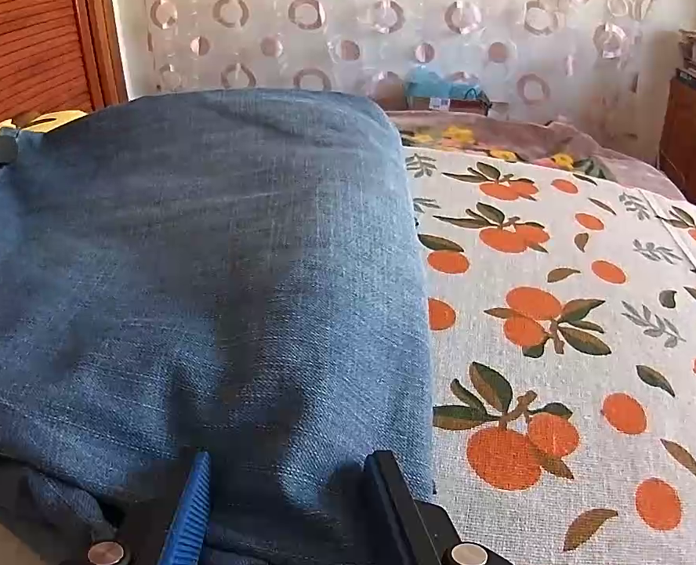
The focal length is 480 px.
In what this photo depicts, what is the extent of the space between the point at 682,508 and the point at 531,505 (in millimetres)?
61

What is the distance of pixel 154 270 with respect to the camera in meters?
0.153

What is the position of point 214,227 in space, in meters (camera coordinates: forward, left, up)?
(0.165, 0.046, 0.020)

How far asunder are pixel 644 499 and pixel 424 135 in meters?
1.136

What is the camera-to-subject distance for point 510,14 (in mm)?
1608

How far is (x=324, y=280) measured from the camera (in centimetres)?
14.1

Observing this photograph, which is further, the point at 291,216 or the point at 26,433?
the point at 291,216

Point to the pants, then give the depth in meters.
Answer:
(197, 262), 0.153 meters

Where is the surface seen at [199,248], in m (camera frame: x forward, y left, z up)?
(0.159, 0.050, 0.012)

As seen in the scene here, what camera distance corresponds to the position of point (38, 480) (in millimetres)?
104

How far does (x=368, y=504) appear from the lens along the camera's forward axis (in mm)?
98

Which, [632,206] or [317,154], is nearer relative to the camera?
[317,154]

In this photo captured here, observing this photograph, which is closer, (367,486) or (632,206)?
(367,486)

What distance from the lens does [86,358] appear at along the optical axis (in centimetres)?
12.7

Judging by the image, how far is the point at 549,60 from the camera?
1661mm

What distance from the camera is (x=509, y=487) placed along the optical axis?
136mm

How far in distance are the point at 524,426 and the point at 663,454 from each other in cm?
5.8

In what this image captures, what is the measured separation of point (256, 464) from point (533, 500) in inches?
3.47
